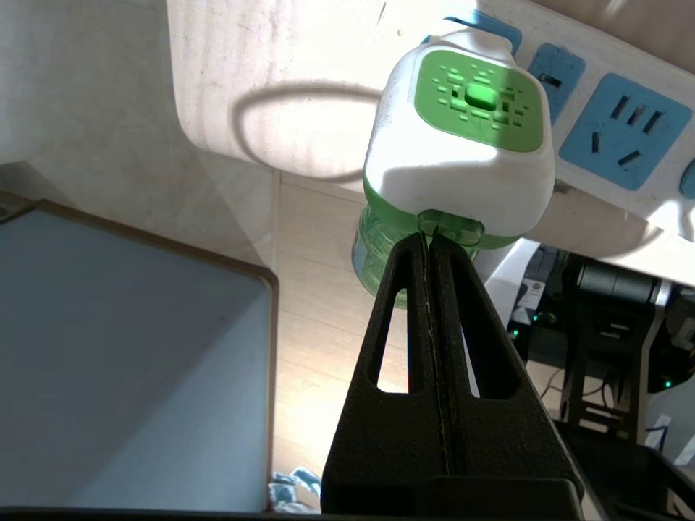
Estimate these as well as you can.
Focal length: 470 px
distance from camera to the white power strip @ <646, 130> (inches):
7
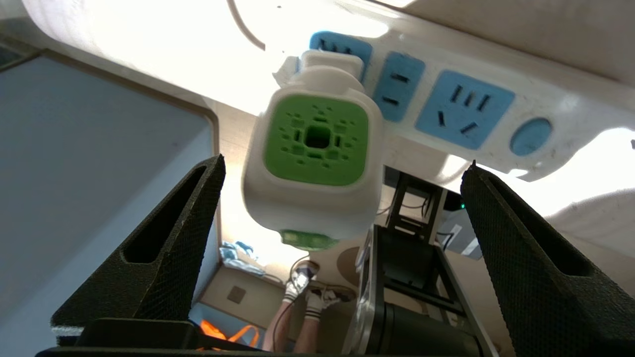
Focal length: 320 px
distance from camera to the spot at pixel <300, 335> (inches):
73
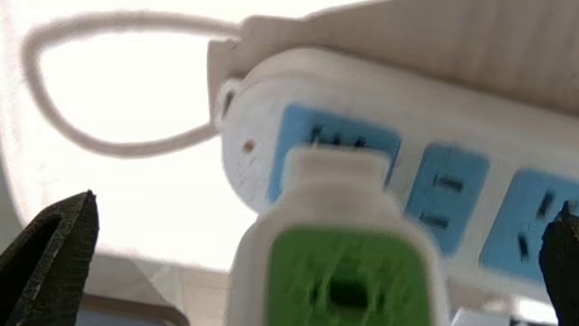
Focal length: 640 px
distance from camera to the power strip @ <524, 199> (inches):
7
